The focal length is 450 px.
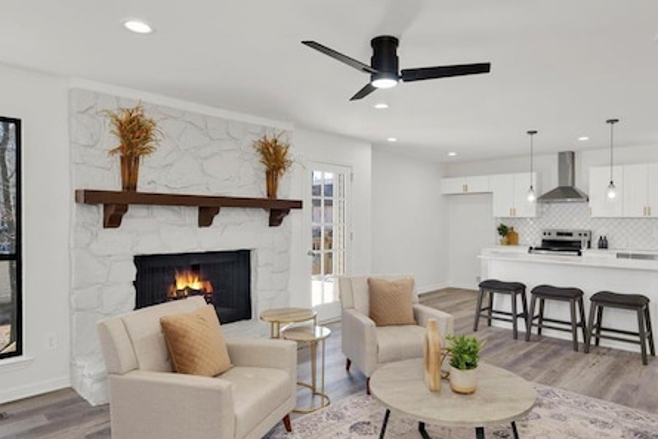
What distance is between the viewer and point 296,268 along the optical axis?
5.50m

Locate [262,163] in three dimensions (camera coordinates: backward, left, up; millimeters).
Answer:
(-5098, 721, 622)

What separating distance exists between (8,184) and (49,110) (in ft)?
2.17

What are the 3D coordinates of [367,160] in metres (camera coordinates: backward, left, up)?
(-6.36, -0.56, 0.83)

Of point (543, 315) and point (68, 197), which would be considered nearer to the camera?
point (68, 197)

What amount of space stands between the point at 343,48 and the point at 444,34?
658 millimetres

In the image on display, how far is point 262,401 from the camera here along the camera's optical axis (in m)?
2.57

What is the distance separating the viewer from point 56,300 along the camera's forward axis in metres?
3.85

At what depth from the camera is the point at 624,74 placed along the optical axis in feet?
10.9

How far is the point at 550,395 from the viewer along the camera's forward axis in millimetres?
3391

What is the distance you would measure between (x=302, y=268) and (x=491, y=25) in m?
3.66

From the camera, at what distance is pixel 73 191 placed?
153 inches

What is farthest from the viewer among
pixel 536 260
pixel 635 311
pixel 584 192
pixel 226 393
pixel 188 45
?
pixel 584 192

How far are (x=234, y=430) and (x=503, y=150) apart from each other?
6096mm

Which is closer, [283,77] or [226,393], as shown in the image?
[226,393]

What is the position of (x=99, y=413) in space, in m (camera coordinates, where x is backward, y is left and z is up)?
(-3.38, 1.64, -1.41)

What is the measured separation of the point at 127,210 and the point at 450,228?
629cm

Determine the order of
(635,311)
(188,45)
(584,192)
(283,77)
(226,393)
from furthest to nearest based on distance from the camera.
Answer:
(584,192) → (635,311) → (283,77) → (188,45) → (226,393)

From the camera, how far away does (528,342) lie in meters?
4.86

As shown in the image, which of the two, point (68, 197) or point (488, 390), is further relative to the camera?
point (68, 197)

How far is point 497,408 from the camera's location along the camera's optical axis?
2159 millimetres

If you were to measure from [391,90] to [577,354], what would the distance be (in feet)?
10.7

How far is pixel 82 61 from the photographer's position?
3.46 metres
